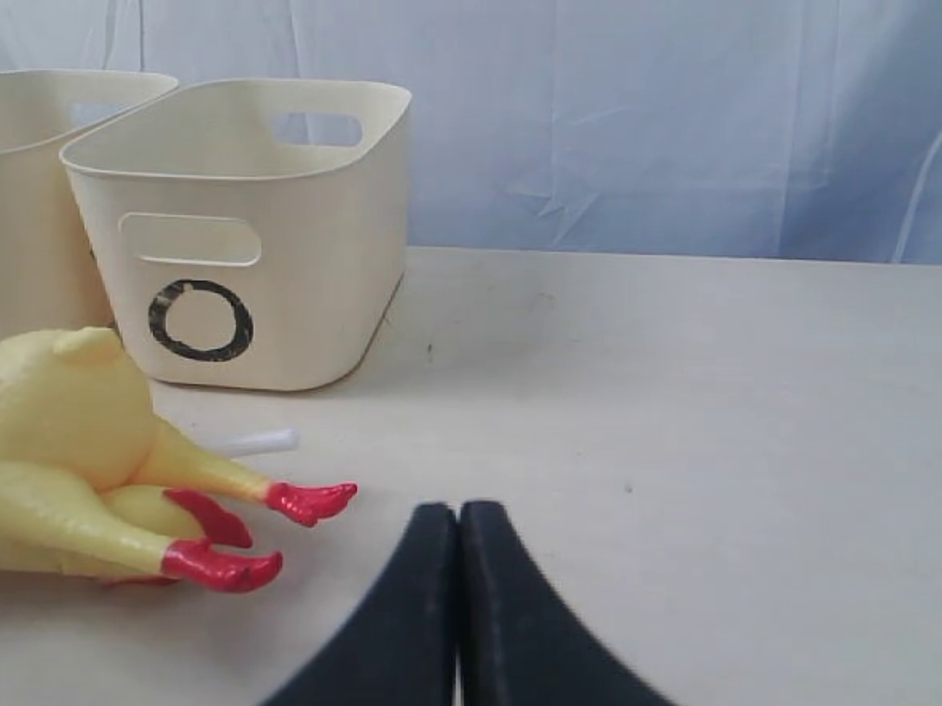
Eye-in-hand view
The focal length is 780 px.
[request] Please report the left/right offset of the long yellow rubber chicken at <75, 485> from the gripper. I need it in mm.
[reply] 149 mm left.
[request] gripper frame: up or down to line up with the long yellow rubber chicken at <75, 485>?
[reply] Down.
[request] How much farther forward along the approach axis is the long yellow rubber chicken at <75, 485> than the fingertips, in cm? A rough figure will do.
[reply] Roughly 17 cm.
